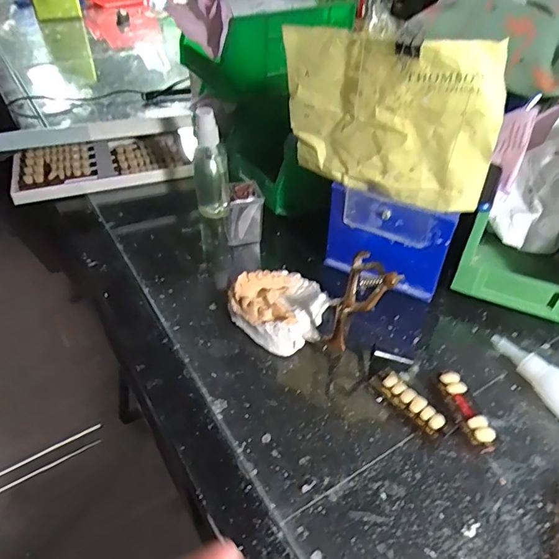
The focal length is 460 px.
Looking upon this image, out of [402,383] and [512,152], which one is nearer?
[402,383]

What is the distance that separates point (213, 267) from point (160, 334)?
8.5 cm

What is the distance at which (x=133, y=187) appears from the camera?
0.54 m

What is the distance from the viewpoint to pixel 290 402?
324 mm

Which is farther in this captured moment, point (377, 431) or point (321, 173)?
point (321, 173)

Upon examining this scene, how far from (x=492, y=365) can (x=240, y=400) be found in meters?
0.19

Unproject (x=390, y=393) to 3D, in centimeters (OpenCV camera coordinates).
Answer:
(7.8, 8.0, 32.2)

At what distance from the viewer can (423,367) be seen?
0.34 metres

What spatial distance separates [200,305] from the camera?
39.0 centimetres

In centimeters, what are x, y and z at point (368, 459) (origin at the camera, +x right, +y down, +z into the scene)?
(5.7, 11.6, 29.4)

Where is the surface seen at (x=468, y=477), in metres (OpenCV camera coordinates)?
(0.117, 0.123, 0.285)

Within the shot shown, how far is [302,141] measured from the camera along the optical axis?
0.37 m

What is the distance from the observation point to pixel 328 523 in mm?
266

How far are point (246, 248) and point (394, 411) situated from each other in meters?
0.21

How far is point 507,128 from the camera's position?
414mm

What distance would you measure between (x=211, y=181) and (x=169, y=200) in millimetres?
114

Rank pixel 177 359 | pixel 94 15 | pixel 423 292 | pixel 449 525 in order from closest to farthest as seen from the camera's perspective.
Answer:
pixel 449 525 → pixel 177 359 → pixel 423 292 → pixel 94 15

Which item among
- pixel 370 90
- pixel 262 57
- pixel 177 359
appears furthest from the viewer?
pixel 262 57

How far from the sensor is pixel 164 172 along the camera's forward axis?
21.16 inches

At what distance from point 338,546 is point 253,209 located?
0.929 ft

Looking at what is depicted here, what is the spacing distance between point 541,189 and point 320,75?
236 millimetres

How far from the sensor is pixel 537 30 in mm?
509
